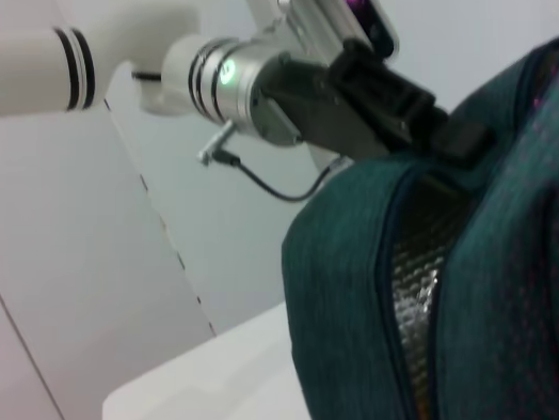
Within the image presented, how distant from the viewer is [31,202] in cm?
138.3

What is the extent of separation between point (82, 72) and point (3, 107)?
0.061 meters

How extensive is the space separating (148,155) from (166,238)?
0.616 ft

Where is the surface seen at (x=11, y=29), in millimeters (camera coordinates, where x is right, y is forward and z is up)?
(-546, 1331, 368)

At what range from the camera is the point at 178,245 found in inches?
56.61

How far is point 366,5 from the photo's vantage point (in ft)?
1.256

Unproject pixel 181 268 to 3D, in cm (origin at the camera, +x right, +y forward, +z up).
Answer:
(-21.8, 144.7, -13.1)

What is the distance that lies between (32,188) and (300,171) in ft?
1.866

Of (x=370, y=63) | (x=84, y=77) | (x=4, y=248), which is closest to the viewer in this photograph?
(x=370, y=63)

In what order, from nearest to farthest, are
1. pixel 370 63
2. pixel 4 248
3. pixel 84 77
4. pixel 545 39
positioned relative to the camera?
1. pixel 370 63
2. pixel 84 77
3. pixel 545 39
4. pixel 4 248

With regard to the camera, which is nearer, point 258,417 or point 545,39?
point 258,417

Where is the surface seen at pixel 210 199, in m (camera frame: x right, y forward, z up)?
(-0.151, 1.420, 0.024)

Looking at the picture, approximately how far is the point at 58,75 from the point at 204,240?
976 mm

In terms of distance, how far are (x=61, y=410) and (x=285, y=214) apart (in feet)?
2.108

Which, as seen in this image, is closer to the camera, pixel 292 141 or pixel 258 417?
pixel 292 141

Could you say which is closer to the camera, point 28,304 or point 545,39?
point 545,39

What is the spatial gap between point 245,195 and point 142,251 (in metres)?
0.261

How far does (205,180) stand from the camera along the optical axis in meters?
1.412

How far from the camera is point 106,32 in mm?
483

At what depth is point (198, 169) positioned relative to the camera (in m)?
1.408

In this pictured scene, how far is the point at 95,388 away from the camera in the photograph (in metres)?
1.421

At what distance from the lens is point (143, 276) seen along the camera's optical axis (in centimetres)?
143.4

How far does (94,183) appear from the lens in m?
1.405
